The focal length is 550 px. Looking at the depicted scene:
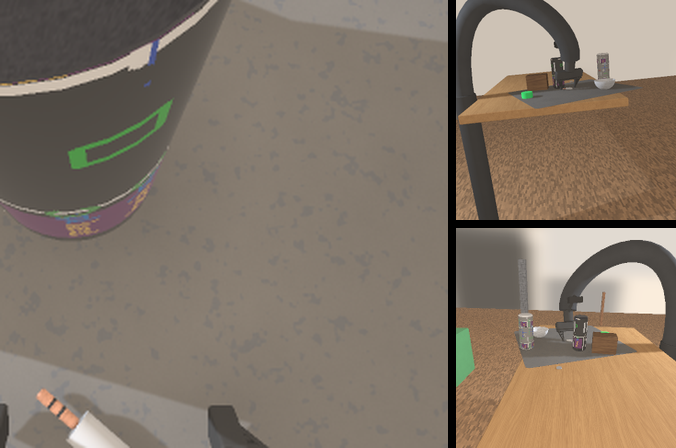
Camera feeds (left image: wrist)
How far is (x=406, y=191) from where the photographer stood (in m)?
0.193

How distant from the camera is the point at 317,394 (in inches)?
6.98

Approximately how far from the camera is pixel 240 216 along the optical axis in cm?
18.0

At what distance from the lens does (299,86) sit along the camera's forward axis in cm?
19.1

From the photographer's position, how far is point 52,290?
0.538 feet

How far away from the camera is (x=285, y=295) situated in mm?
179
